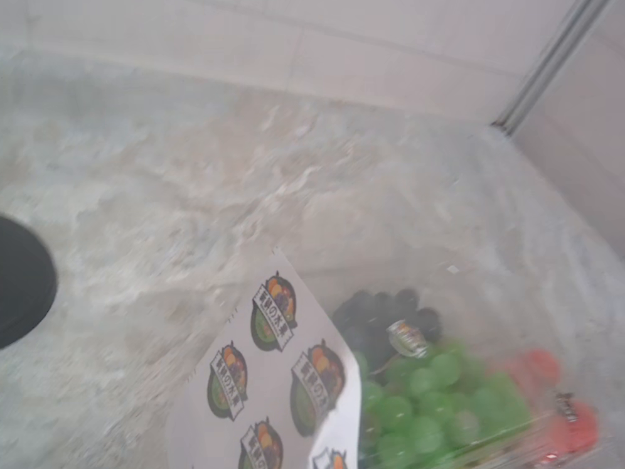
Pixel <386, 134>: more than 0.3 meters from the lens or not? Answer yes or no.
Yes.
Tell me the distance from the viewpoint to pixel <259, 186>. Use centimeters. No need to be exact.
44 centimeters.
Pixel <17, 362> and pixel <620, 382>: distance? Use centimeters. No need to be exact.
52 centimeters.
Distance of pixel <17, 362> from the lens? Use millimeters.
237 millimeters.
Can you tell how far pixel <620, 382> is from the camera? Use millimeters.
421 millimeters.
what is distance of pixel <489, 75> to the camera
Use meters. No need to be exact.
0.76 meters.
